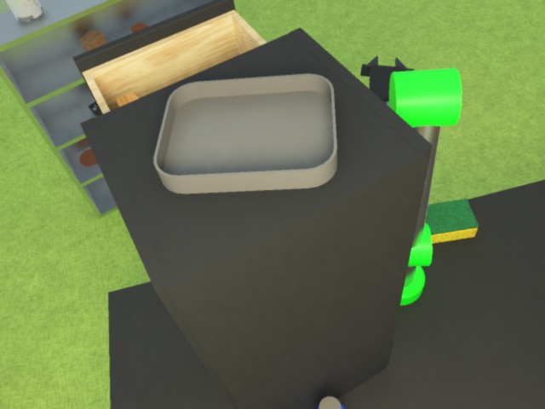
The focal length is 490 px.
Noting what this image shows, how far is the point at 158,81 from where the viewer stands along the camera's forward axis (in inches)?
24.59

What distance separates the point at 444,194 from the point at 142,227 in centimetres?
165.2

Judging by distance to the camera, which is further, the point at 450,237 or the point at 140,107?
the point at 450,237

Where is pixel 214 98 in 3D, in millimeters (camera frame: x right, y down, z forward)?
(-55, -100, 466)

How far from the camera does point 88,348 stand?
1654mm

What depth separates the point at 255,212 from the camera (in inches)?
15.08

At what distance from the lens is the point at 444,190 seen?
186.9 centimetres

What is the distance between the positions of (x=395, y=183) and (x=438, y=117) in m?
0.206

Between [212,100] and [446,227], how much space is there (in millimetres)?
609

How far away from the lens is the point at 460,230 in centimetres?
91.7

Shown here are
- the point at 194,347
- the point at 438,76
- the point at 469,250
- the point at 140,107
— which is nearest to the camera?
the point at 194,347

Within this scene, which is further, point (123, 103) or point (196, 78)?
point (123, 103)

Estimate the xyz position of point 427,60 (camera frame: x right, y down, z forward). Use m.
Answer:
(0.737, -0.684, 2.333)

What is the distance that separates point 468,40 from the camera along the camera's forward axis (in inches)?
93.89

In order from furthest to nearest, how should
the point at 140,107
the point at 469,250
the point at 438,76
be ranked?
the point at 469,250
the point at 438,76
the point at 140,107

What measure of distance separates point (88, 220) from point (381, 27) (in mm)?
1710

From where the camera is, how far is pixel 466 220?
0.923 meters

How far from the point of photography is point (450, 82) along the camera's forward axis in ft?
1.841

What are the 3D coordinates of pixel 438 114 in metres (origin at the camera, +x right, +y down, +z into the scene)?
(0.192, -0.104, 0.571)

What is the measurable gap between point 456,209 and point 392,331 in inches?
13.91

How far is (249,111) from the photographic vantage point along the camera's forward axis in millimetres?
449

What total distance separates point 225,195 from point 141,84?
0.290m
